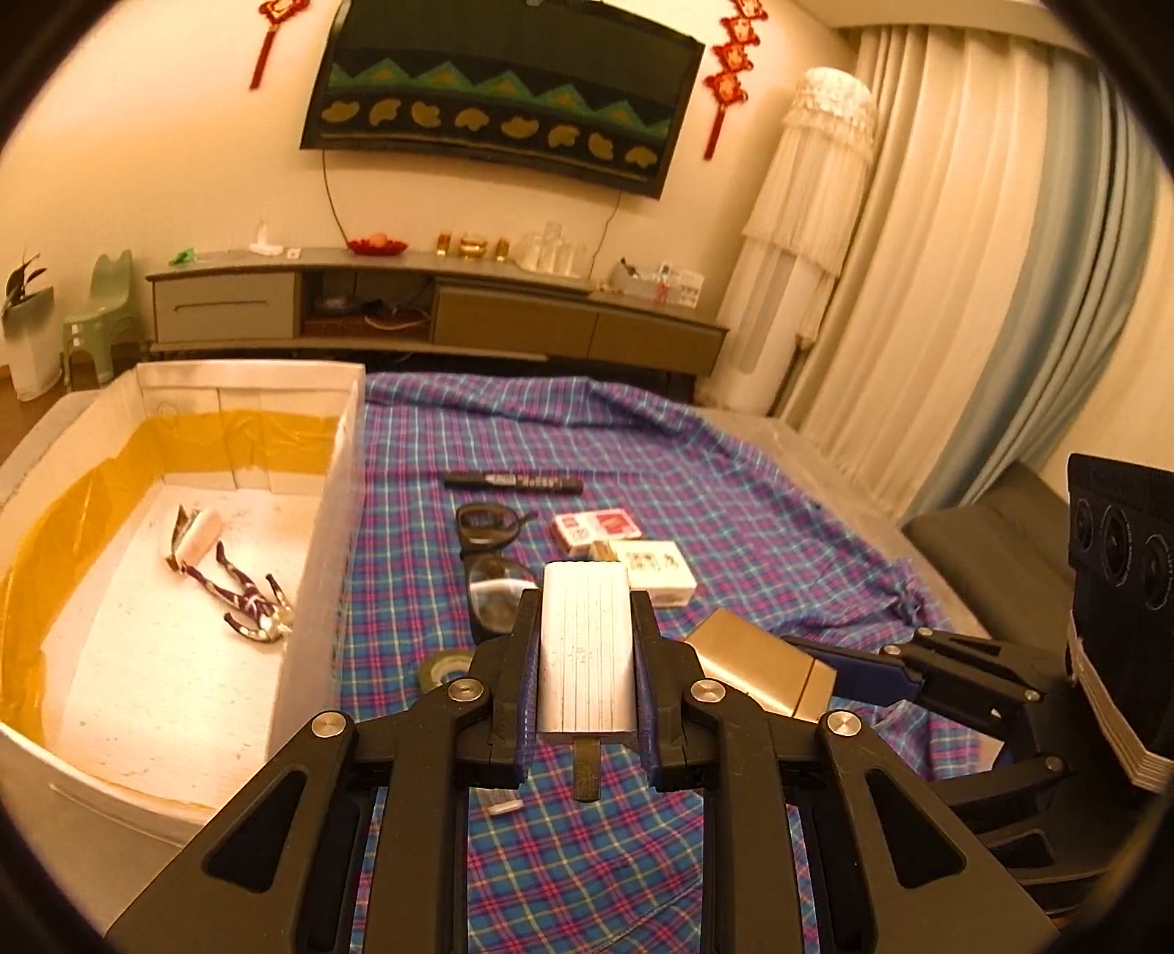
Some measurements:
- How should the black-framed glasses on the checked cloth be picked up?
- Grip them gently by the frame and avoid pressing on or scratching the lenses.
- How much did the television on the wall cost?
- I can't tell the television's price from a photo.
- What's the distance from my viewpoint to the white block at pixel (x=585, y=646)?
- 9.5 cm
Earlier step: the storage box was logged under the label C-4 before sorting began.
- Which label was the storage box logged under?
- C-4
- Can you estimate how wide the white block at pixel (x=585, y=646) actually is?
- 2.0 cm
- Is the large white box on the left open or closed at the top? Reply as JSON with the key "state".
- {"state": "open"}
